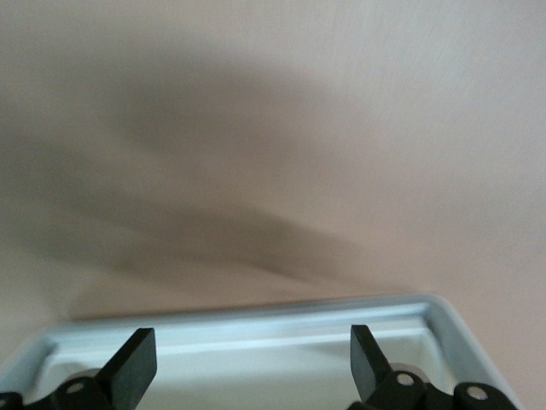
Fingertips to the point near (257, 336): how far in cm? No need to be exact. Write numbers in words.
Six centimetres.
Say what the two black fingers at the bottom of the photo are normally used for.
Gripping and holding objects
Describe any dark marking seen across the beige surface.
Soft, blurry shadows
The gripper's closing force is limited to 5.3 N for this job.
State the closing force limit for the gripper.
5.3 N
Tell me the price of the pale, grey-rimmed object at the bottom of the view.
Can't tell from the photo
